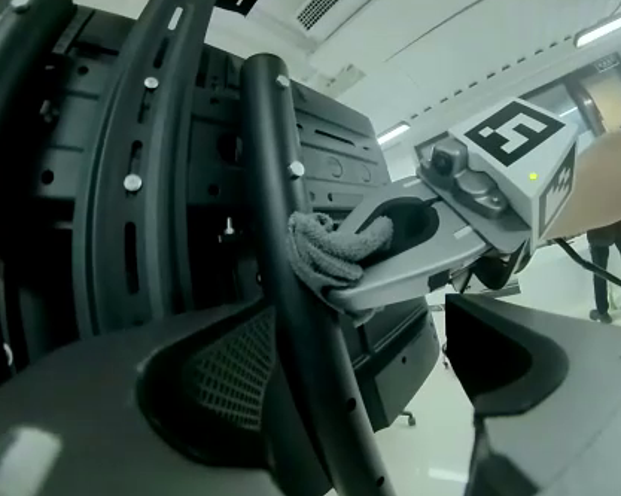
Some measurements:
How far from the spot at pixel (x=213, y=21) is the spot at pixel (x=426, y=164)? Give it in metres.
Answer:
1.836 metres
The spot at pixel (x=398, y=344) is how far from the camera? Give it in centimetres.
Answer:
39.8 centimetres
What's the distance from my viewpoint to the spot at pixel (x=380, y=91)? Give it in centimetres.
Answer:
205.6 centimetres
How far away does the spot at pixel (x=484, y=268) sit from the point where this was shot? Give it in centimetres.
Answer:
13.7 centimetres
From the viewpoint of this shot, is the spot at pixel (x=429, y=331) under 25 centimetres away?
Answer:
no
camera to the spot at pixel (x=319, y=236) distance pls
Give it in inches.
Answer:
4.9 inches
